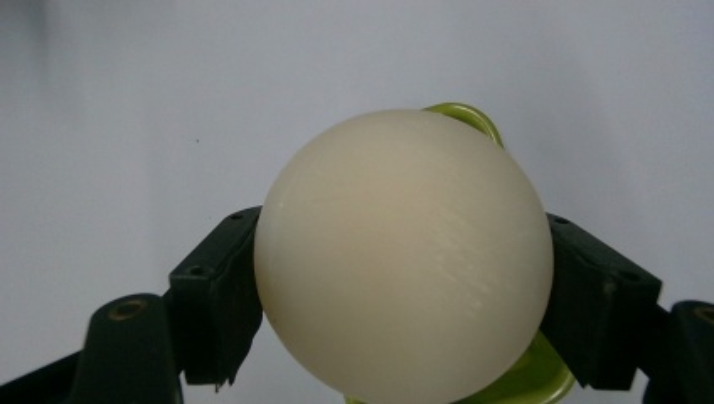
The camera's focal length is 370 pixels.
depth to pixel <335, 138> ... 7.9cm
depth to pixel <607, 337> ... 6.7cm
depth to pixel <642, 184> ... 18.3cm
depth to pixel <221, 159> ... 20.6cm
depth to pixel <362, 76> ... 20.9cm
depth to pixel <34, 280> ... 20.1cm
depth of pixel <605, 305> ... 6.7cm
